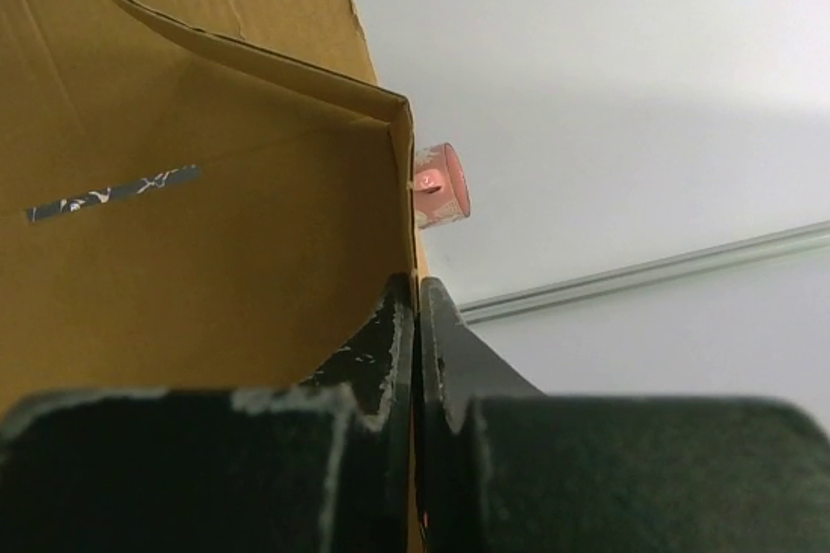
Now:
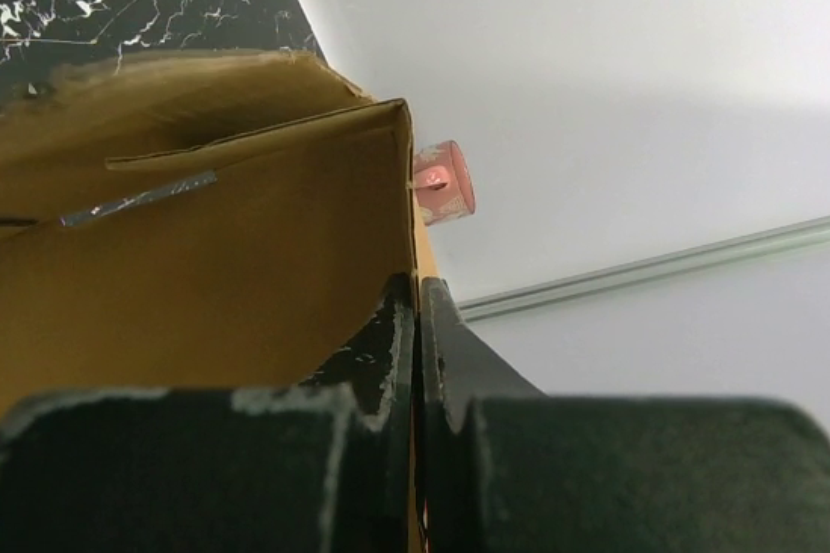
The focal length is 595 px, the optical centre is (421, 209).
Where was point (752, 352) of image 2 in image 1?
[750, 358]
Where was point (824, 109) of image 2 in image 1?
[824, 114]
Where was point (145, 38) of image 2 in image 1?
hidden
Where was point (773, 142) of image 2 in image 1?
[772, 147]
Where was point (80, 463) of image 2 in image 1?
on the gripper
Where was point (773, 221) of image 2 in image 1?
[772, 226]
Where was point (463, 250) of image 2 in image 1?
[460, 253]
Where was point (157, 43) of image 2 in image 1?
hidden
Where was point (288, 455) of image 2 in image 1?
on the gripper
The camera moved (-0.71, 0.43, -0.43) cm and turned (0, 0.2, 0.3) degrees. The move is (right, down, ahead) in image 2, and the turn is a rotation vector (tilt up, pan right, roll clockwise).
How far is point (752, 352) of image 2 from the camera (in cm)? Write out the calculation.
In image 1: (750, 358)
Lens distortion: small
Corrected for the turn = (750, 358) rotated by (0, -0.2, -0.3) degrees = (748, 356)
Parallax in x = 748 − 752 = -4 px, too small to triangulate
Depth by eye ≈ 77.9 cm
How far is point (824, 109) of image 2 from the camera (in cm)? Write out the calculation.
In image 1: (824, 114)
Lens distortion: small
Corrected for the turn = (824, 114) rotated by (0, -0.2, -0.3) degrees = (820, 112)
Parallax in x = 820 − 824 = -4 px, too small to triangulate
Depth by eye ≈ 71.8 cm
